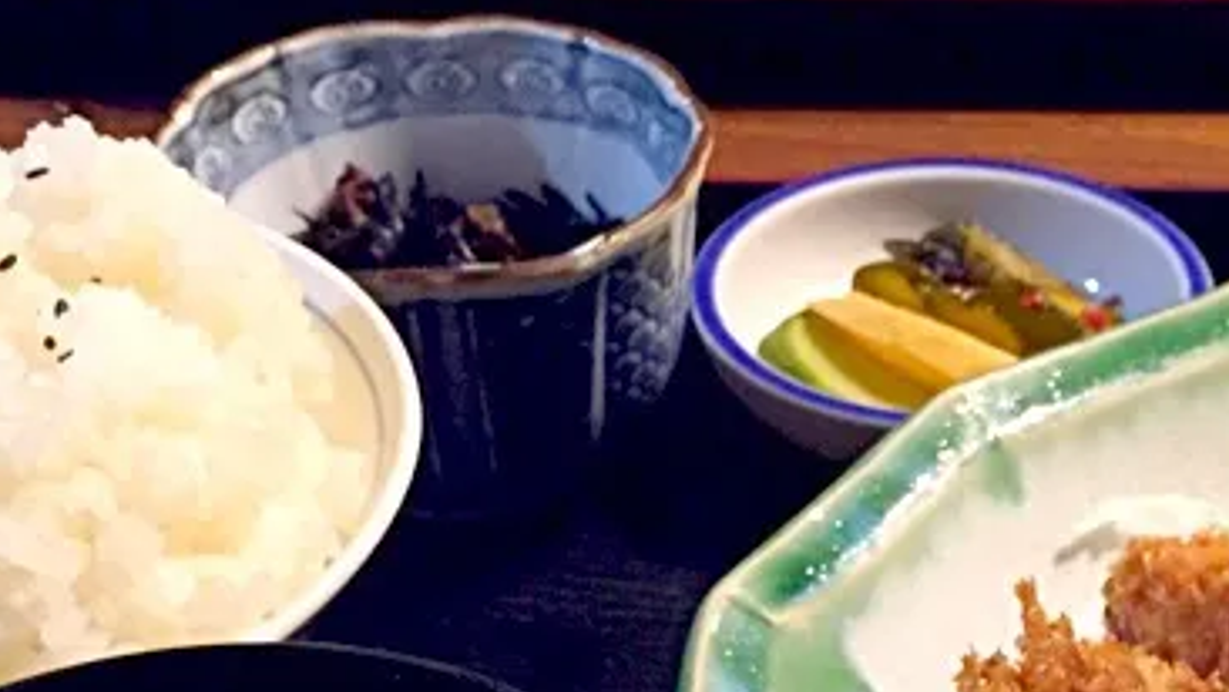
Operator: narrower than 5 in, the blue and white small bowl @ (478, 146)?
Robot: Yes.
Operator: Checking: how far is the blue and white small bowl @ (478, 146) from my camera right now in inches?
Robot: 18.3 in.
